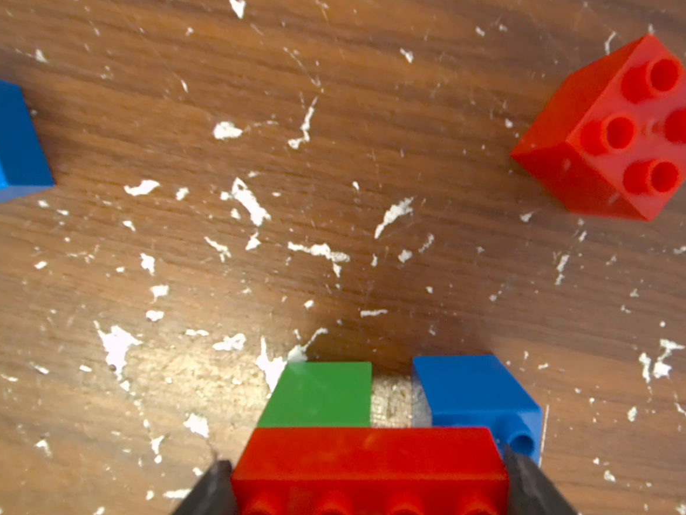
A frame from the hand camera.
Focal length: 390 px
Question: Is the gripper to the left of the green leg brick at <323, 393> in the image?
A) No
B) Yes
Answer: A) No

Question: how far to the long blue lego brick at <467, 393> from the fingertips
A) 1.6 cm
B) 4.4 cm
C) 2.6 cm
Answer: B) 4.4 cm

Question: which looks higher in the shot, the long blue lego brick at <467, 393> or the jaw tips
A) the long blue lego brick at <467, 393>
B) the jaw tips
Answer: A) the long blue lego brick at <467, 393>

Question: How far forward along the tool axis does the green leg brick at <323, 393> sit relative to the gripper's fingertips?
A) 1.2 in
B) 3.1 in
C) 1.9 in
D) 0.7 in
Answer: A) 1.2 in

